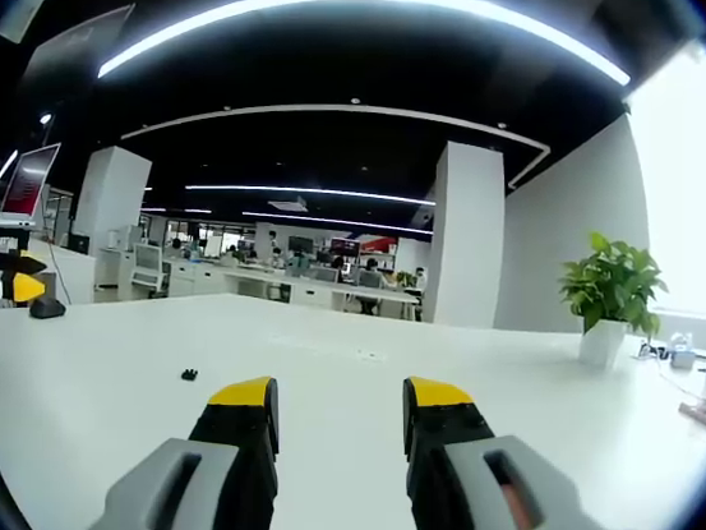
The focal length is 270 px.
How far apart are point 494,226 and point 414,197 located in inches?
67.31

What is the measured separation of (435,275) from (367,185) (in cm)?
209.0

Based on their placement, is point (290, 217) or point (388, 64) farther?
point (290, 217)

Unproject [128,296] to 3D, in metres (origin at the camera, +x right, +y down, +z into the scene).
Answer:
(-3.040, 0.433, 2.691)

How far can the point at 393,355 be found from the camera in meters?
0.594

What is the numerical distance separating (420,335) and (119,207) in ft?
16.236

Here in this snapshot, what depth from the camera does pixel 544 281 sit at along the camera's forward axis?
2659 mm

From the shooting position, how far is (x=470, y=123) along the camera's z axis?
96.34 inches

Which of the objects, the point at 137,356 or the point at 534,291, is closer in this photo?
the point at 137,356

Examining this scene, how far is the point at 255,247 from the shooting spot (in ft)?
15.562

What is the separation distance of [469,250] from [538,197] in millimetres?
1328

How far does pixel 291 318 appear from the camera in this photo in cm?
86.8

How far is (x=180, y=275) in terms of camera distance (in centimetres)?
274.7

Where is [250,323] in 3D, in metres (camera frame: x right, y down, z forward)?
(-0.285, 0.165, 0.702)

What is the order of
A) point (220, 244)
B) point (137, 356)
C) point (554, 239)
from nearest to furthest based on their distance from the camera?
point (137, 356)
point (554, 239)
point (220, 244)

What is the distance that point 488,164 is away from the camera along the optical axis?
3152mm

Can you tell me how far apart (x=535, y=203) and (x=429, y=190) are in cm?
185.2

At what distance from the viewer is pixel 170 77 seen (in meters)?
1.938

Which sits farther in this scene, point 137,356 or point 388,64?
point 388,64

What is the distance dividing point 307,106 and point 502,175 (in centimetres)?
267.8

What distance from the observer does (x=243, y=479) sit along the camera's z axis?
0.048 m

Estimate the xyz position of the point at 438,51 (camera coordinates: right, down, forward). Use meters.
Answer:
(0.719, -1.747, 1.609)

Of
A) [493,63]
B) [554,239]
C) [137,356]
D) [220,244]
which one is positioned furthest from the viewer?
[220,244]
